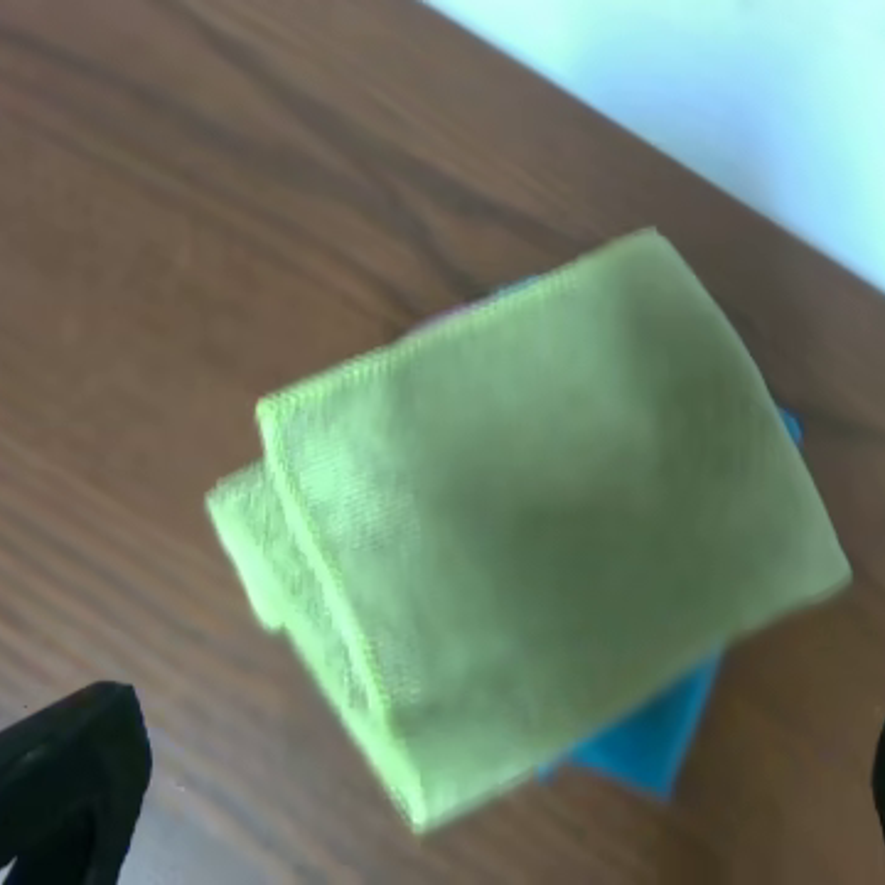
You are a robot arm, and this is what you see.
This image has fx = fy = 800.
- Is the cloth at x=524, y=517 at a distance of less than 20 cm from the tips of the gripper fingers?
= yes
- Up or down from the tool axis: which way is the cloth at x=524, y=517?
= down
